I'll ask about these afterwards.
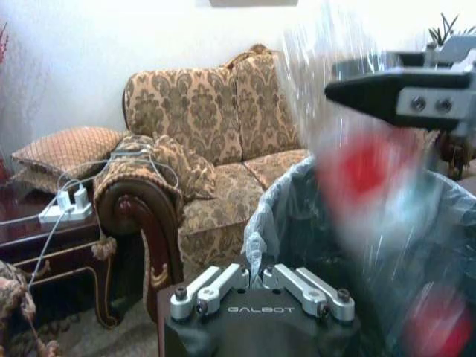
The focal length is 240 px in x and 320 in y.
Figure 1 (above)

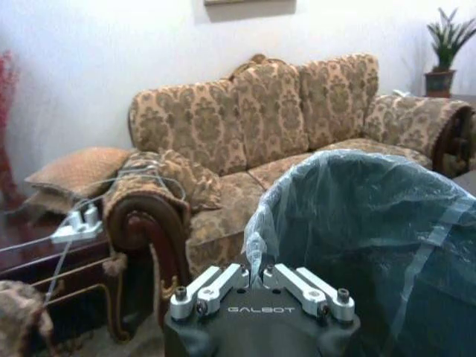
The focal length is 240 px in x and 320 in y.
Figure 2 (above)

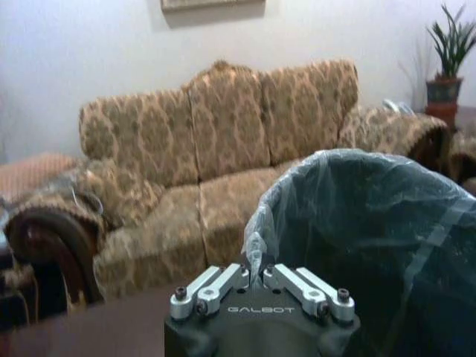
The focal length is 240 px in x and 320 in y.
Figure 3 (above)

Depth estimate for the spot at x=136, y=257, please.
From the viewpoint of this photo, the spot at x=136, y=257 is 1.16m away.

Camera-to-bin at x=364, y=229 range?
The camera depth at the bin at x=364, y=229 is 0.29m.

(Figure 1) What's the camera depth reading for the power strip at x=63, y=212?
The distance between the lens and the power strip at x=63, y=212 is 1.12m.

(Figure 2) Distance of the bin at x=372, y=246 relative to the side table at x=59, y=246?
The Euclidean distance from the side table at x=59, y=246 to the bin at x=372, y=246 measures 1.35m.

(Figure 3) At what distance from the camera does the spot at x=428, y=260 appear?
The camera's distance to the spot at x=428, y=260 comes out to 0.26m.

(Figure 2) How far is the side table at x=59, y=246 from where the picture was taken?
Judging by eye, the side table at x=59, y=246 is 1.14m from the camera.

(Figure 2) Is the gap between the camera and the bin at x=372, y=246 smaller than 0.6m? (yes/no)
Yes.

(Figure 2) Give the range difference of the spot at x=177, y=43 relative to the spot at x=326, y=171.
From the camera, the spot at x=177, y=43 is more distant than the spot at x=326, y=171 by 1.60m.

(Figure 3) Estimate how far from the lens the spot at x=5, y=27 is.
Looking through the camera, the spot at x=5, y=27 is about 1.65m away.

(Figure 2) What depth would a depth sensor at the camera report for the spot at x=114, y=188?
Measured from the camera, the spot at x=114, y=188 is 1.21m away.

